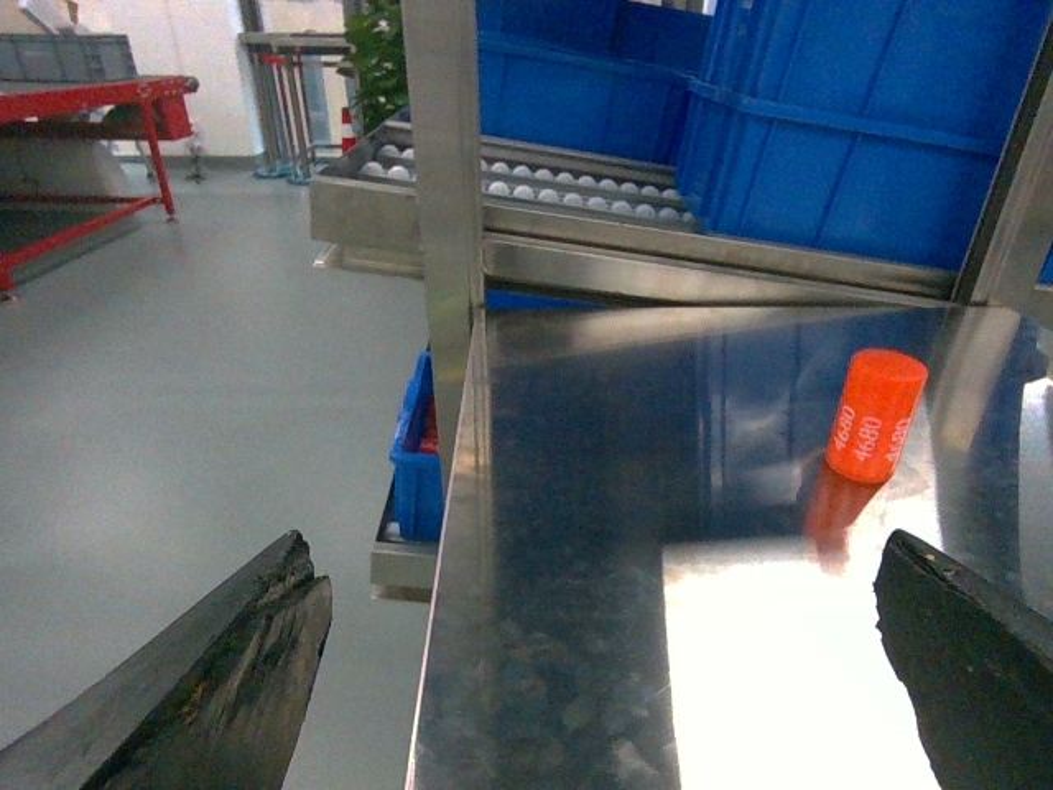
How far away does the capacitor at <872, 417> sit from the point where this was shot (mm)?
442 millimetres from the camera.
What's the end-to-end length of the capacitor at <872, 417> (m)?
Probably 0.095 metres.
